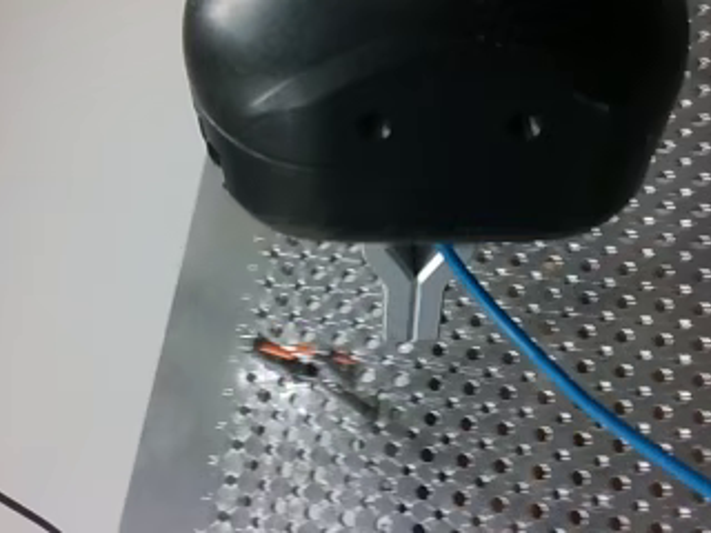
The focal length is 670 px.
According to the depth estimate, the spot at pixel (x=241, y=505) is 378mm from the camera.
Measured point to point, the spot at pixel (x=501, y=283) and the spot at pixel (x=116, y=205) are 266mm apart.
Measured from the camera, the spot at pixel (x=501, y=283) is 391mm away.
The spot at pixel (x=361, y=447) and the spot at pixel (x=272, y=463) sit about 52mm from each other.
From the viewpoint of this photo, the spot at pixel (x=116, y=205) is 469mm away.
